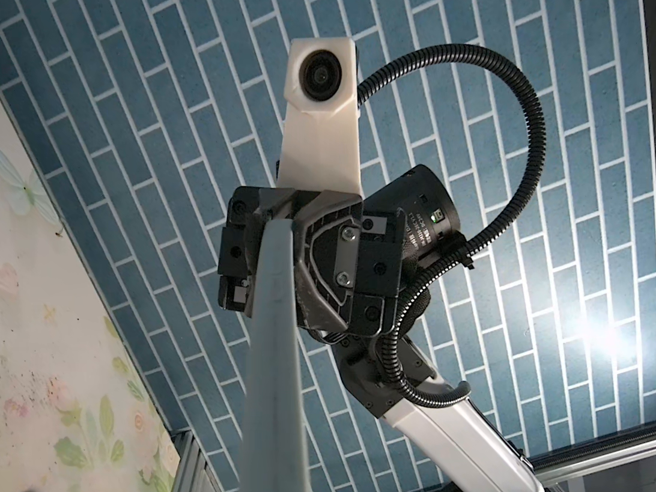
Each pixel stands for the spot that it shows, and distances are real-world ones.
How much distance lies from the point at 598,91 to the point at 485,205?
194mm

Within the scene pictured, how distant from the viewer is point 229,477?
726 mm

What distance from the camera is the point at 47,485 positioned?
33.5cm

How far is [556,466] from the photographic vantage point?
2.568ft

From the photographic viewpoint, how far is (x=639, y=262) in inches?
28.24

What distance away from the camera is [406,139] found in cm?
62.5

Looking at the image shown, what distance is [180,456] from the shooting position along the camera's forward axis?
62.7 centimetres

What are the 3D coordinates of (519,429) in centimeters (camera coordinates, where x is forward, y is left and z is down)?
(78.0, -34.4, 32.0)

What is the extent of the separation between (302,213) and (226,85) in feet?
1.498

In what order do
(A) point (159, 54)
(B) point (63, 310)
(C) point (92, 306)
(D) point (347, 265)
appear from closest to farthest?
(D) point (347, 265) → (B) point (63, 310) → (C) point (92, 306) → (A) point (159, 54)

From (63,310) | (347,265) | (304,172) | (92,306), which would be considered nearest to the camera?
(347,265)

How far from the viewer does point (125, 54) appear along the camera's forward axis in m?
0.550

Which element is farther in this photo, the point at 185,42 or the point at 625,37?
the point at 625,37

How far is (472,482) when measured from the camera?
36.0cm

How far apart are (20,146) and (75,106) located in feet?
0.342

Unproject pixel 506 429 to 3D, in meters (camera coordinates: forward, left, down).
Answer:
(0.776, -0.320, 0.320)

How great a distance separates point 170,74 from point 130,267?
10.94 inches

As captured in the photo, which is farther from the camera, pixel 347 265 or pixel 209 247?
pixel 209 247

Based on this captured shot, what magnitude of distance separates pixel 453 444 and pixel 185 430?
53.0 centimetres

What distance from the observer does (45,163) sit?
1.837 feet

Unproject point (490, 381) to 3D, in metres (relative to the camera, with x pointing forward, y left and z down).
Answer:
(0.745, -0.278, 0.227)

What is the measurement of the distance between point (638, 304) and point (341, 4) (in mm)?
642

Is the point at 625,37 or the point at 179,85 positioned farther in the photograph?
the point at 625,37
